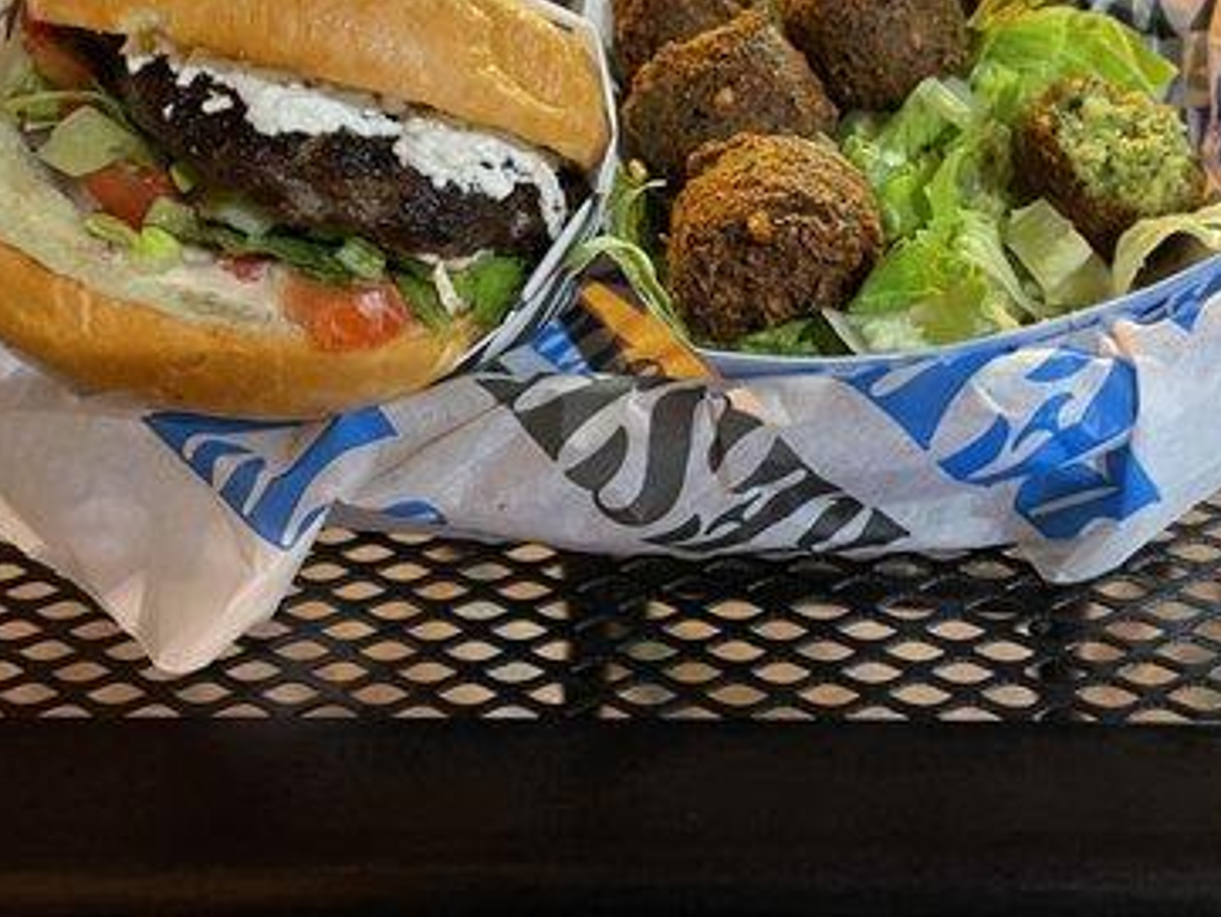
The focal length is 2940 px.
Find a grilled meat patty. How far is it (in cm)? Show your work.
Pixel: (316, 170)
Opposite edges: (65, 32), (539, 252)
Size in pixels = √((539 - 65)² + (252 - 32)²) = 523 px
Actual size ≈ 9.0 cm
Distance = focal length · actual size / size in pixels = 2940 · 9.0 / 523 = 50.6 cm
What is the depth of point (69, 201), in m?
0.527
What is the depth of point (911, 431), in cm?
47.2
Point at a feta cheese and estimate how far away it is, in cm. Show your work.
Pixel: (373, 120)
Opposite edges: (126, 49), (563, 191)
Size in pixels = √((563 - 126)² + (191 - 49)²) = 459 px
Actual size ≈ 7.9 cm
Distance = focal length · actual size / size in pixels = 2940 · 7.9 / 459 = 50.6 cm
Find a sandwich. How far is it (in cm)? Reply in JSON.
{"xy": [255, 157], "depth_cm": 50.2}
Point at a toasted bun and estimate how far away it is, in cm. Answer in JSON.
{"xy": [316, 8], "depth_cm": 49.5}
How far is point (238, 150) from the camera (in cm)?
50.3
